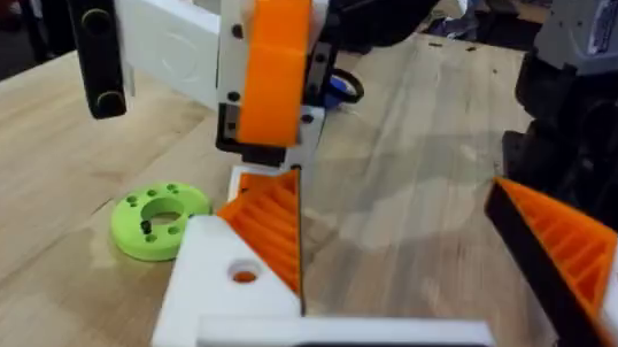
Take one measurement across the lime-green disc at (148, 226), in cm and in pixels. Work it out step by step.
Physical span ≈ 8.6 cm
Endpoints: (126, 253), (184, 184)
Apparent span = √((184 - 126)² + (253 - 184)²) = 90 px
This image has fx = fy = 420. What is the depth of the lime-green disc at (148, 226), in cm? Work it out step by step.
Depth = focal length · physical span / apparent span = 420 · 8.6 / 90 = 40.1 cm
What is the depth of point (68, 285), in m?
0.33
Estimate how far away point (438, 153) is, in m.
0.53
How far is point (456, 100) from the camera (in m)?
0.66
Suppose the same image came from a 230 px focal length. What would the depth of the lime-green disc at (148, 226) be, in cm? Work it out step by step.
Depth = focal length · physical span / apparent span = 230 · 8.6 / 90 = 22.0 cm
